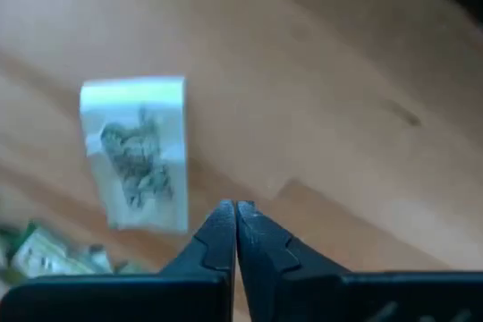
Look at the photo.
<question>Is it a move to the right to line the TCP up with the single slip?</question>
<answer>No.</answer>
